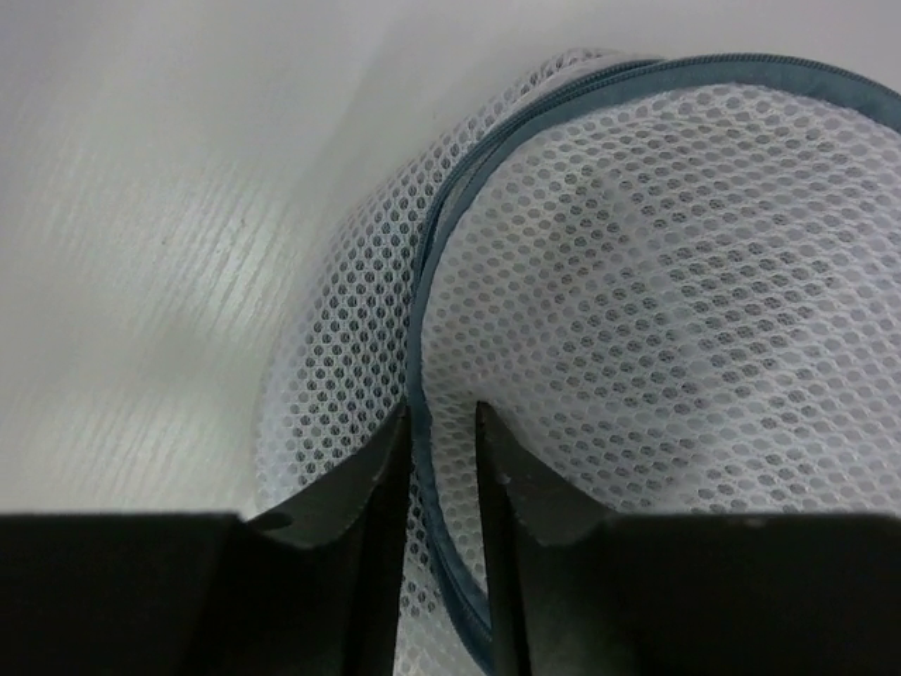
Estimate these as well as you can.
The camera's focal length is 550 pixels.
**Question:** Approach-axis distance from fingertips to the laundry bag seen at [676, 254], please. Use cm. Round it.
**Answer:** 2

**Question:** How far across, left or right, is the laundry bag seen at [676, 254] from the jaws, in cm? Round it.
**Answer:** right: 6

